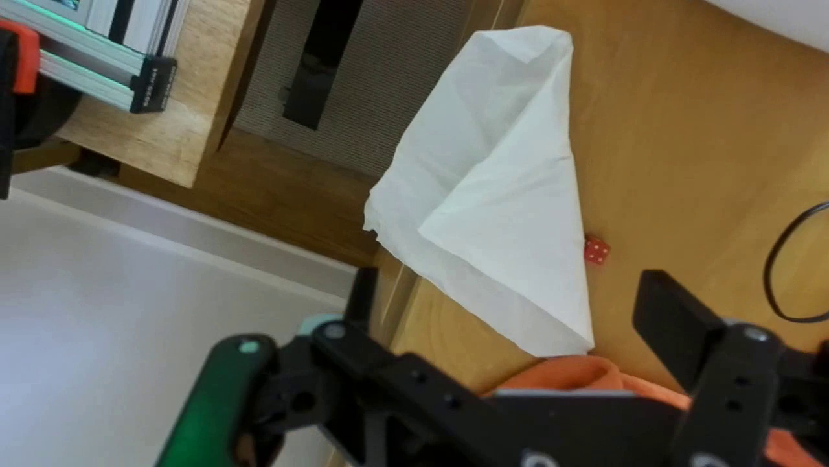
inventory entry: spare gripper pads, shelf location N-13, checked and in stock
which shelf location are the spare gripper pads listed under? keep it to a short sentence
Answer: they're listed under shelf location N-13.
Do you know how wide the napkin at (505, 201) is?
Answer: ~14.4 centimetres
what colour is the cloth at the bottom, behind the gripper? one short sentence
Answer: the cloth is orange.
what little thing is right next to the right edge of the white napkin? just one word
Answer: die
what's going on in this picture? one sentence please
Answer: a black gripper is over a wooden surface with a folded white napkin, a little red die, an orange cloth and a bit of black cable.
